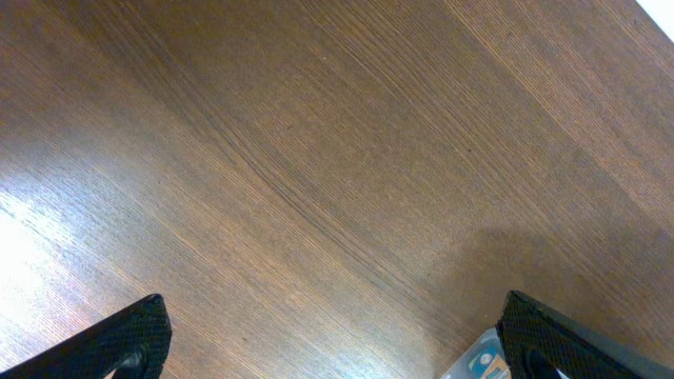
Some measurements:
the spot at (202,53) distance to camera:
354 mm
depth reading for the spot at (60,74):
349 mm
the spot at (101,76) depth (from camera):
351 mm
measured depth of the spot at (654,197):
399 mm
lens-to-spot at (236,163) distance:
369 mm
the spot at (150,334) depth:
85 mm
